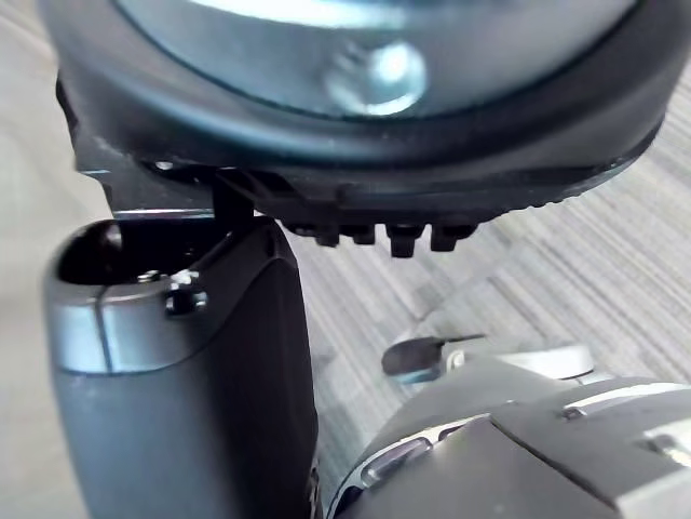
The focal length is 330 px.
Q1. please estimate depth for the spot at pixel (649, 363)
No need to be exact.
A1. 43 centimeters.

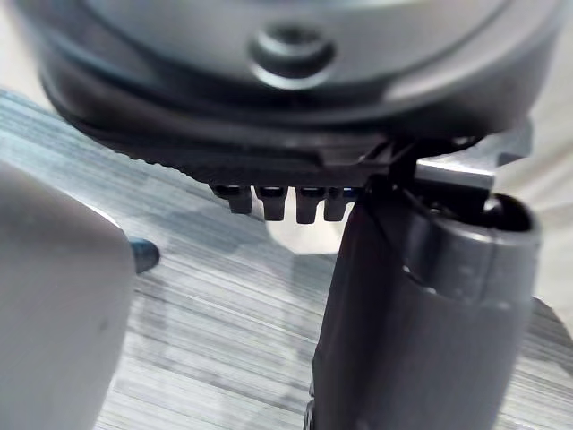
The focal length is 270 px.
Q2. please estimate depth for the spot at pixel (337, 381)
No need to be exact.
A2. 6 centimeters.

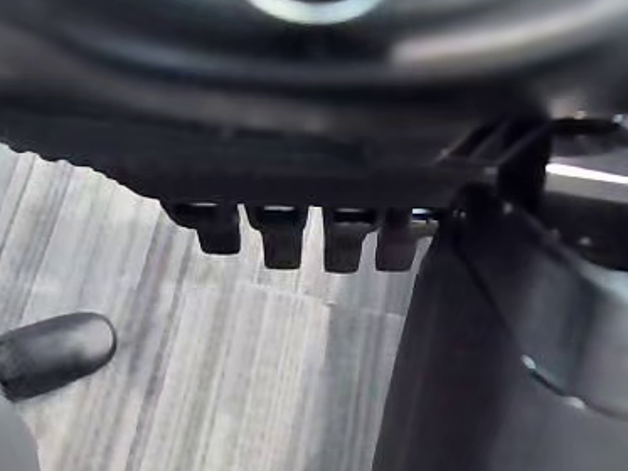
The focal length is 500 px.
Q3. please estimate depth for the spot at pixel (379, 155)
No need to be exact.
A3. 6 centimeters.

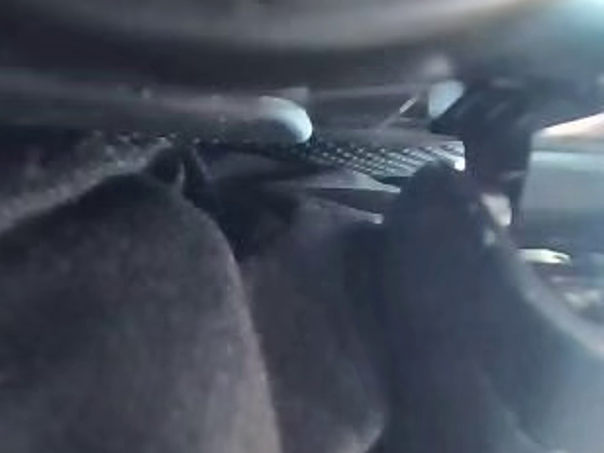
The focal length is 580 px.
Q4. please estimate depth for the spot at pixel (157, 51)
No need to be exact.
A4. 6 centimeters.

